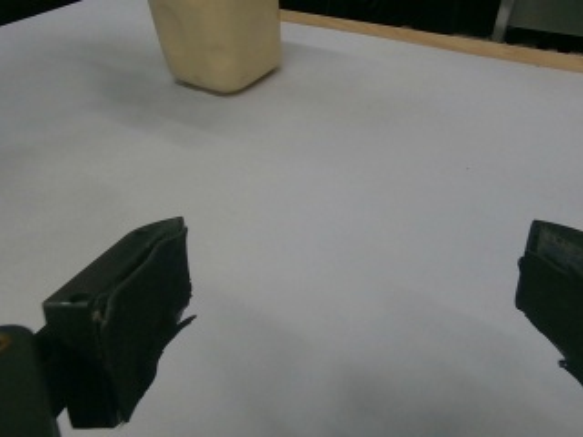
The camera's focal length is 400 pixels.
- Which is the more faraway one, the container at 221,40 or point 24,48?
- point 24,48
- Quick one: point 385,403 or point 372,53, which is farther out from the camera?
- point 372,53
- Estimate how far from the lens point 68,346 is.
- 2.4 inches
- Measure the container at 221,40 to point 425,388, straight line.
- 10.6 inches
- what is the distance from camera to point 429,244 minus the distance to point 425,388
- 2.0 inches
